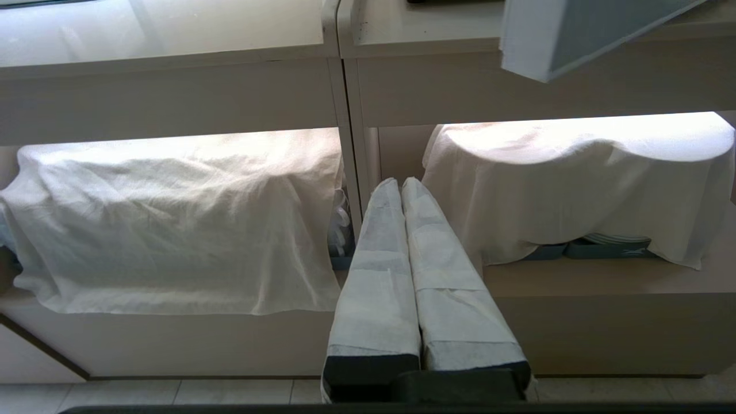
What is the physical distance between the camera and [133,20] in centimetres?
54.4

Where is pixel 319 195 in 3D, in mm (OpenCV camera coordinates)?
(-91, -33, 724)

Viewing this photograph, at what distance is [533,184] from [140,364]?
3.491ft

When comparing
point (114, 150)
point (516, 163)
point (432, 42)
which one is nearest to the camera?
point (432, 42)

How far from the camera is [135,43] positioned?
467 mm

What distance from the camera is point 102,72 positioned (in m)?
0.44

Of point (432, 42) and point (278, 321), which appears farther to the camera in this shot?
point (278, 321)

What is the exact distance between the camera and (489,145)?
2.237 feet

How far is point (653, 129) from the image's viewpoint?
2.176ft

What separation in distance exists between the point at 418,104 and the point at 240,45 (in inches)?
8.61

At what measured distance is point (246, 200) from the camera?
72.3 centimetres

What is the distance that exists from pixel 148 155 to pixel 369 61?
1.956 ft

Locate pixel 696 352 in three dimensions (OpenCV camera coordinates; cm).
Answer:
(77.4, 32.7, 88.2)

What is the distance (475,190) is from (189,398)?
0.94m

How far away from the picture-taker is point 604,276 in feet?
2.50

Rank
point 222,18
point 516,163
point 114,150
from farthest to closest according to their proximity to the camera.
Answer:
point 114,150 > point 516,163 > point 222,18

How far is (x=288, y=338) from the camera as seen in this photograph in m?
0.88

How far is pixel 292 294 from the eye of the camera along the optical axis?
764 mm

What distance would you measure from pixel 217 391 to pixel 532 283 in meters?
0.88

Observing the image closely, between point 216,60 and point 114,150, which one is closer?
point 216,60

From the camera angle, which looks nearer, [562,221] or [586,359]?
[562,221]

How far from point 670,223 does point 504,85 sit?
1.582ft

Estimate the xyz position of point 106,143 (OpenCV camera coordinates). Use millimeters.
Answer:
(-570, -152, 828)
